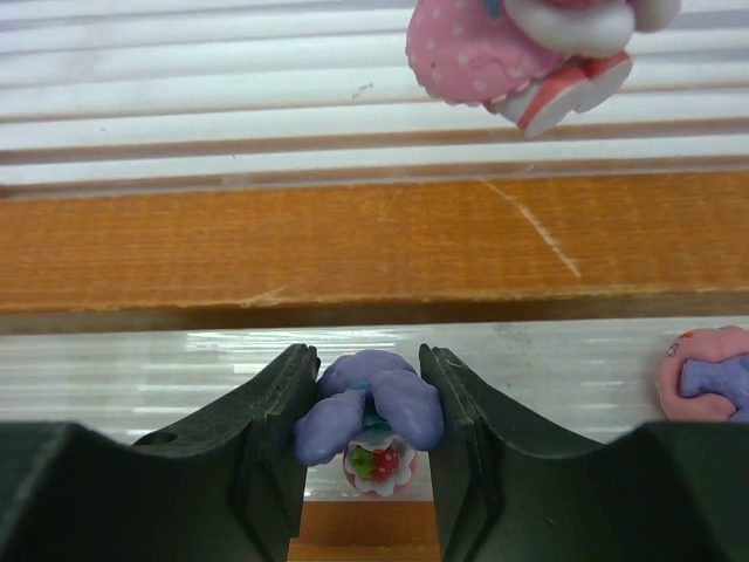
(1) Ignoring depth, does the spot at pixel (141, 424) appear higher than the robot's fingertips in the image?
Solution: No.
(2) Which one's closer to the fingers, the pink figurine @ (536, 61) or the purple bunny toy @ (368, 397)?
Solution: The purple bunny toy.
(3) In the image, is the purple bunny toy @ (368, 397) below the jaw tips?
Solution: Yes.
